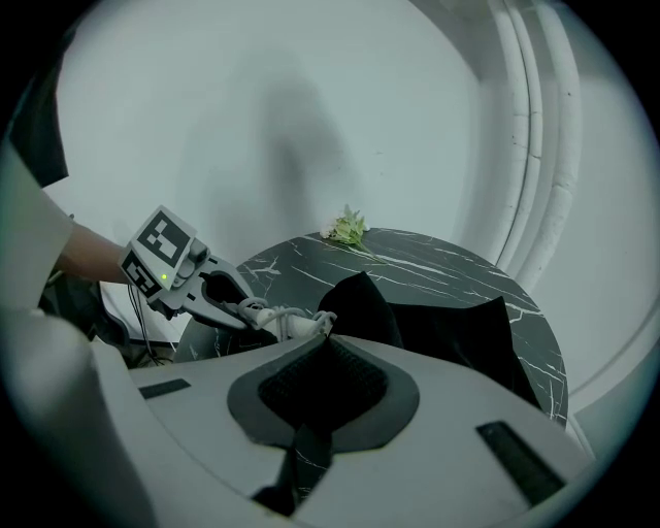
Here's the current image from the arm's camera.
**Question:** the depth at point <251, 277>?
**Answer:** 0.356 m

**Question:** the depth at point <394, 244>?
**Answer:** 0.473 m

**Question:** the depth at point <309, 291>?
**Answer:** 0.311 m

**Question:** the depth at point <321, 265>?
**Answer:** 0.391 m

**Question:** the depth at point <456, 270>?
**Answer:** 0.337 m

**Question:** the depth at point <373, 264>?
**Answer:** 0.384 m

